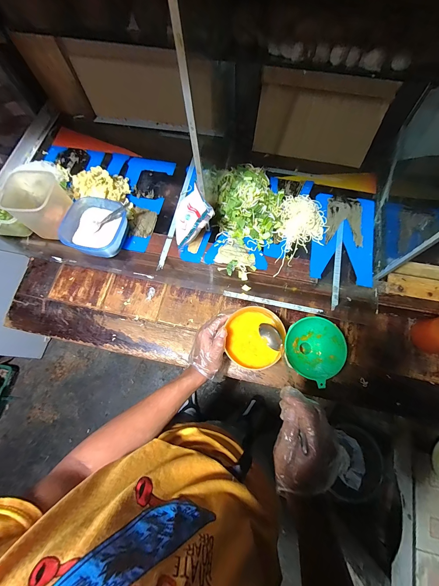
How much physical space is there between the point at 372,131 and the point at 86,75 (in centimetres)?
69.8

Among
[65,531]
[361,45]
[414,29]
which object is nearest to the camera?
[65,531]

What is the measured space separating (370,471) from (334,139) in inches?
49.39

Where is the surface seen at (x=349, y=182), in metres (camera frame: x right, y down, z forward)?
(0.315, -0.267, 0.608)

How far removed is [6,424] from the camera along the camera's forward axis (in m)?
1.395

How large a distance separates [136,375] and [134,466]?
1.214 metres

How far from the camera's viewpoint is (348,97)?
0.523 meters

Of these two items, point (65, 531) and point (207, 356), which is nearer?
point (65, 531)

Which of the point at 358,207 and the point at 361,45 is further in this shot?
the point at 358,207

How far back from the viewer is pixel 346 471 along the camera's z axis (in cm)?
111.7

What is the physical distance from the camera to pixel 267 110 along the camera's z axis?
57.6cm

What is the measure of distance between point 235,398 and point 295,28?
4.618ft

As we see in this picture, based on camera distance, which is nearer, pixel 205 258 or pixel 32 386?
pixel 205 258

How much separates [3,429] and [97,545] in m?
1.674

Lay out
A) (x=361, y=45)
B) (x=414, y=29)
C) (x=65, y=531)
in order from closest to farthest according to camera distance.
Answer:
(x=65, y=531), (x=361, y=45), (x=414, y=29)

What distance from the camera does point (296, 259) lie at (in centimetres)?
54.1

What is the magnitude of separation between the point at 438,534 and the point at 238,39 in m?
1.287

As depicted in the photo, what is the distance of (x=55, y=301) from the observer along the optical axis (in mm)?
678

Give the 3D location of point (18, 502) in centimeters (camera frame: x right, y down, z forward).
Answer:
(-22.5, 23.4, 28.7)

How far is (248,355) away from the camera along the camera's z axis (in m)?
0.539

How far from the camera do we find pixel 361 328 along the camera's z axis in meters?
0.613

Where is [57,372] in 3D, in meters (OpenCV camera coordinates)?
(-0.937, 0.456, 1.472)

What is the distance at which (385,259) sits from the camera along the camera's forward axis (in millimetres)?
528
